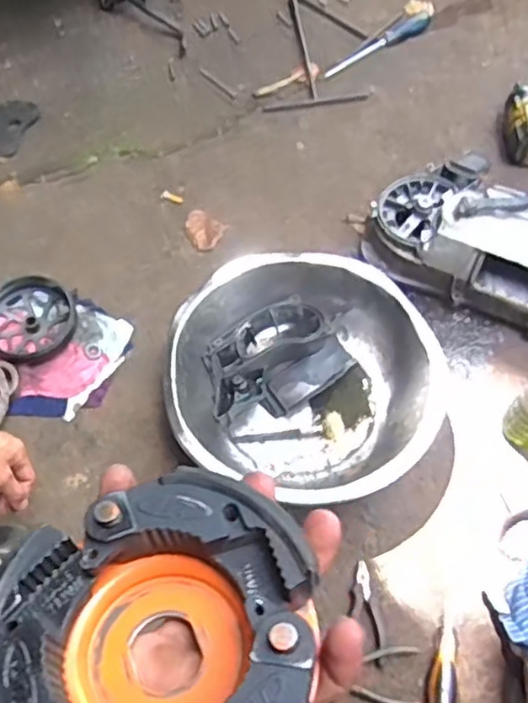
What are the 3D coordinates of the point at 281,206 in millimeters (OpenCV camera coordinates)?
(27, -231, 1191)

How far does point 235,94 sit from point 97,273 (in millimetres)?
474

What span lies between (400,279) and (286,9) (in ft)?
2.288

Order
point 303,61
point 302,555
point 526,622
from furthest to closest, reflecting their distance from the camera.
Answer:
point 303,61 > point 526,622 > point 302,555

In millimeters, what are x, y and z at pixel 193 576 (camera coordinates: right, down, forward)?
(-27, 87, 246)

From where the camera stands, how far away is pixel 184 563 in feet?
0.820

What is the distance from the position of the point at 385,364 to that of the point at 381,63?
0.665 m

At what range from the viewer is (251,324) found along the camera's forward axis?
1.009m

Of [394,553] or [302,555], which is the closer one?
[302,555]

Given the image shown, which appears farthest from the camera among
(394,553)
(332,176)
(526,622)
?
(332,176)

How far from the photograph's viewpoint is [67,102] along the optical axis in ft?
4.326

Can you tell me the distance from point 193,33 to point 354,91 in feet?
1.141

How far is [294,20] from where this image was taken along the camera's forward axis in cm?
144.8

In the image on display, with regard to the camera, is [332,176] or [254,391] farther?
[332,176]

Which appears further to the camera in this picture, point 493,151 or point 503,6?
point 503,6

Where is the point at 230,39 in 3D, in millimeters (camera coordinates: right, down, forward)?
(-70, -585, 1422)

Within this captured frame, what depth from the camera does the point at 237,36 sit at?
142.7 cm

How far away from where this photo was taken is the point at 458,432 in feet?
3.149

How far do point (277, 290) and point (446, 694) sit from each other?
0.587 meters

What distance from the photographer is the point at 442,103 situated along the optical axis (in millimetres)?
1321

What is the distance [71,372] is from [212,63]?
0.719 metres

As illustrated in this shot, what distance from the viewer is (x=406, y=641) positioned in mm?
796

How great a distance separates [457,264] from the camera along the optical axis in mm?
1034
